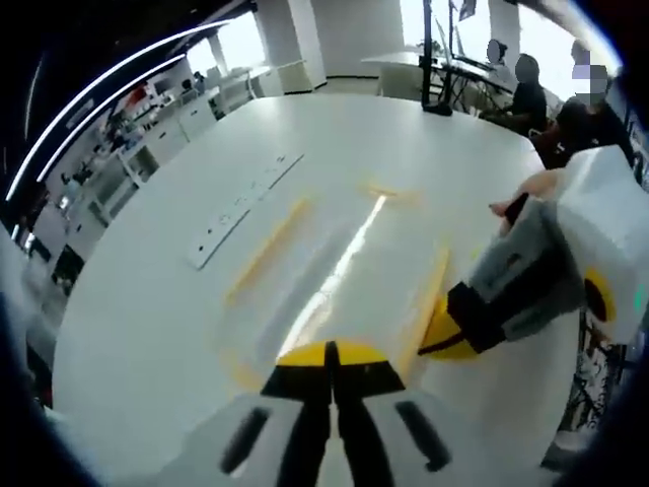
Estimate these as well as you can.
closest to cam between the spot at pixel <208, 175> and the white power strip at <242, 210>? the white power strip at <242, 210>
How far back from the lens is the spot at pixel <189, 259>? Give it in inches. 11 inches
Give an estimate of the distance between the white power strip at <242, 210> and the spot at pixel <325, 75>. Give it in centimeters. 491 centimeters
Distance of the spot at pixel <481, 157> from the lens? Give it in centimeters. 34 centimeters
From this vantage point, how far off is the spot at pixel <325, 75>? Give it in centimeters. 364 centimeters
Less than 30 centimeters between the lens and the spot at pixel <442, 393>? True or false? true
